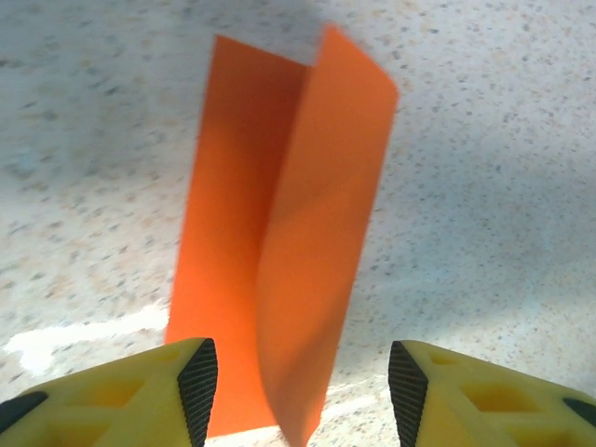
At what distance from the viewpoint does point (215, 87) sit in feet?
0.478

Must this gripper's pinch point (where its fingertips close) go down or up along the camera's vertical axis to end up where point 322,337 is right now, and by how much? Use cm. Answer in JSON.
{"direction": "down", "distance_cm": 3.0}

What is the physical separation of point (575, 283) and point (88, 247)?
1.271 ft

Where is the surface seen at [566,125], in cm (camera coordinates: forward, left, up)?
(26.0, -19.5, 7.1)

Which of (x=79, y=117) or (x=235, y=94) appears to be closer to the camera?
(x=79, y=117)

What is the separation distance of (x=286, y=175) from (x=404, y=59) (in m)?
0.086

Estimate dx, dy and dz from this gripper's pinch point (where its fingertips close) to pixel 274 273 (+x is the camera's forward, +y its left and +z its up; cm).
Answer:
(8.6, 1.3, 0.9)

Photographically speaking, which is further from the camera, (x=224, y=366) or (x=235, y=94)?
(x=224, y=366)

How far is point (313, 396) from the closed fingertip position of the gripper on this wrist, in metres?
0.137

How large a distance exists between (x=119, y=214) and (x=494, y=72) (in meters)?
0.218

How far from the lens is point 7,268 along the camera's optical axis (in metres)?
0.129

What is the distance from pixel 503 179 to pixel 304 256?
6.10 inches

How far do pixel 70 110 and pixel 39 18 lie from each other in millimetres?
29

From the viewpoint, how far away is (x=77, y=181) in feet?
0.434

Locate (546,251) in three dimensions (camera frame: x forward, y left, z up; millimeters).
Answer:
(292, -202, -24)

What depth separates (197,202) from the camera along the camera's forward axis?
15.4 centimetres

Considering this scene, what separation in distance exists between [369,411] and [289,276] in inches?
5.00

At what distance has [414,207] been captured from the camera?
212 millimetres

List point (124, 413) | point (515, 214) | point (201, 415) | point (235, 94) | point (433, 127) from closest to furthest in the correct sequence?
1. point (124, 413)
2. point (201, 415)
3. point (235, 94)
4. point (433, 127)
5. point (515, 214)

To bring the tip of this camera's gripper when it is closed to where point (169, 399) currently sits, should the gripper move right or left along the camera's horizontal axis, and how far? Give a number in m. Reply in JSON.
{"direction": "left", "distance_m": 0.024}

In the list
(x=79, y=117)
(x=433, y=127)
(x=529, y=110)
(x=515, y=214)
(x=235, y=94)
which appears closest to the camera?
(x=79, y=117)

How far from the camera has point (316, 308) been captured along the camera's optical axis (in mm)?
196

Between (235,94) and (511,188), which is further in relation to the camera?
(511,188)

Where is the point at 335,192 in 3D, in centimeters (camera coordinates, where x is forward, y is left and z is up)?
(18.4, -1.9, 1.6)

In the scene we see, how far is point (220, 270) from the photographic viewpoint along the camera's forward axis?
167mm

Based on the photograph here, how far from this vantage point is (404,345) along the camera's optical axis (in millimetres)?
83

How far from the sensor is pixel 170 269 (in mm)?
156
